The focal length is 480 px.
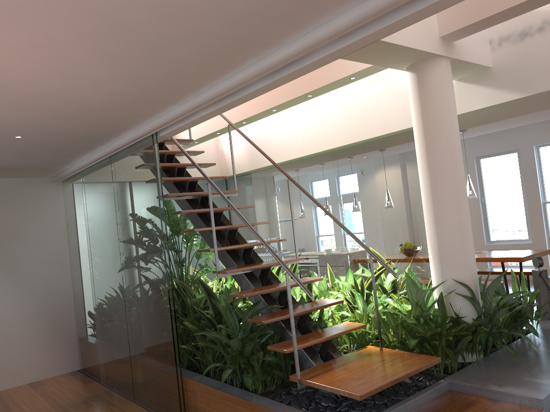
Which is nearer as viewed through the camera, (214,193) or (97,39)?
(97,39)

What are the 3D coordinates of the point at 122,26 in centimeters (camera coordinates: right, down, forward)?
(-61, -72, 192)

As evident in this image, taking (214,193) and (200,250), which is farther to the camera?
(214,193)

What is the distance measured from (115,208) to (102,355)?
1.67 m

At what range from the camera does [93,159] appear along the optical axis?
452 centimetres

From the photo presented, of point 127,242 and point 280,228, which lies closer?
point 127,242

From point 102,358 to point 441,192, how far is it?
3.75 meters

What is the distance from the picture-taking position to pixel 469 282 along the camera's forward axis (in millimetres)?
3456

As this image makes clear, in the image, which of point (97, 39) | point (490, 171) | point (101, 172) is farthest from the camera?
point (490, 171)

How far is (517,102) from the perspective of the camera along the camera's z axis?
13.0 ft

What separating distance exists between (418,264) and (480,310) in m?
1.40

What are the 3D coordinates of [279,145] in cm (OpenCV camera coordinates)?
(6, -79, 614)

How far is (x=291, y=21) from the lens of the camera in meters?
2.05

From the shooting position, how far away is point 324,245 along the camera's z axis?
19.1 ft

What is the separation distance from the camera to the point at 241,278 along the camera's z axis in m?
3.76

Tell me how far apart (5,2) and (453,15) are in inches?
113

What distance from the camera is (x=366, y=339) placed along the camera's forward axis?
12.5 ft

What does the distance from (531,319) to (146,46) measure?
3588 mm

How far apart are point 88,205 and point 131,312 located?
138 cm

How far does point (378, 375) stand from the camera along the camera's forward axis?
9.18ft

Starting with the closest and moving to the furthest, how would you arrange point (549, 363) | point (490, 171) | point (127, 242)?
1. point (549, 363)
2. point (127, 242)
3. point (490, 171)

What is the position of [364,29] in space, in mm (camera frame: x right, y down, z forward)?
(397, -785, 2113)

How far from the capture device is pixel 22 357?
5.38 metres
